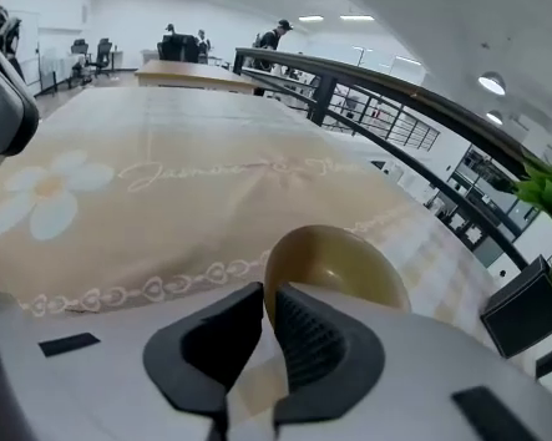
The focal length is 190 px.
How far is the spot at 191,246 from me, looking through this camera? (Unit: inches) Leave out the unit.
6.6
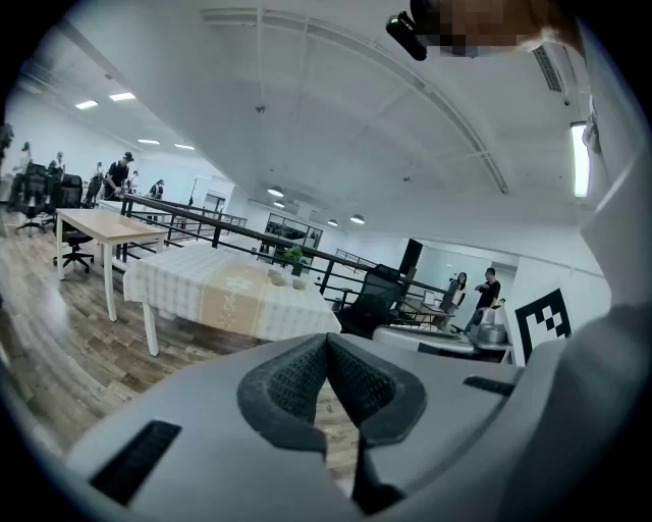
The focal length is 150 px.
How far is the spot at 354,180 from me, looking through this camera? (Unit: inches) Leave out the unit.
170.8
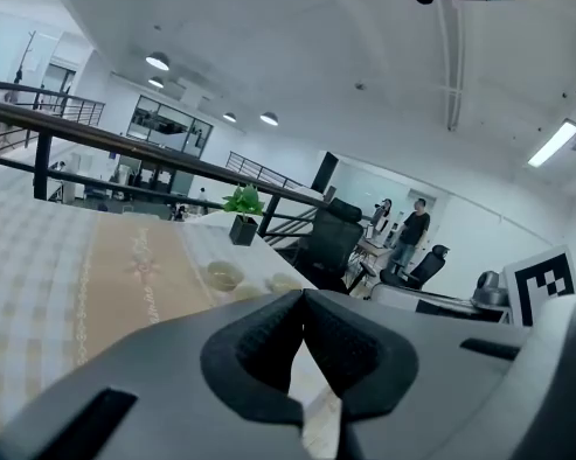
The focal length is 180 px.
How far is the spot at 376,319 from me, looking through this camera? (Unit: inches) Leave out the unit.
2.8
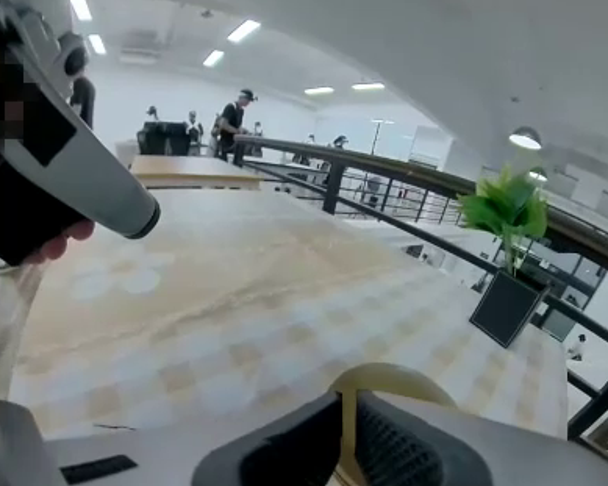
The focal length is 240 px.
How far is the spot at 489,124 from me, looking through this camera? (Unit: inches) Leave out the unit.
144.9
